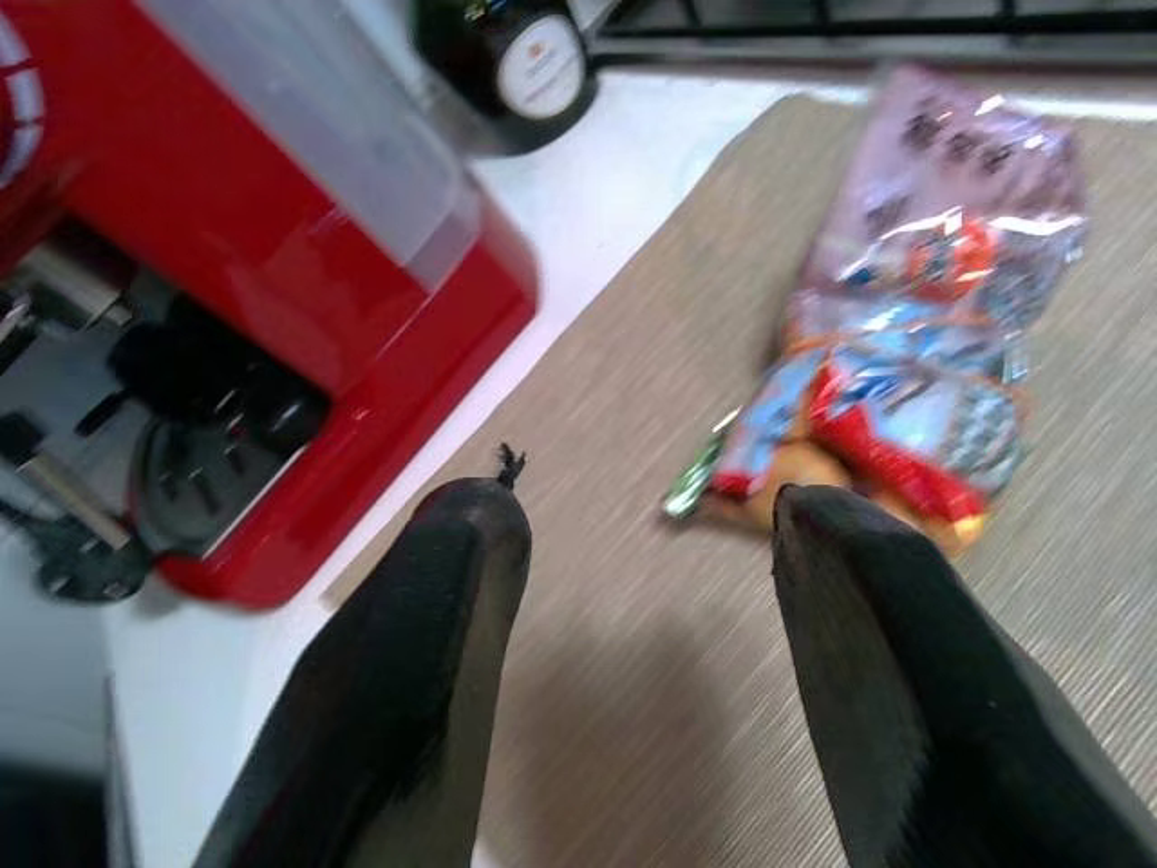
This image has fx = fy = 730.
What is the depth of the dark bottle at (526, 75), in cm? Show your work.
Real span ≈ 9.2 cm
Opposite edges: (443, 75), (593, 75)
Apparent span = 593 − 443 = 150 px
Depth = focal length × real span / apparent span = 730 × 9.2 / 150 = 44.8 cm
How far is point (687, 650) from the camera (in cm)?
23.0
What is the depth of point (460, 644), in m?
0.064
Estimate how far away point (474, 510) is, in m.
0.085
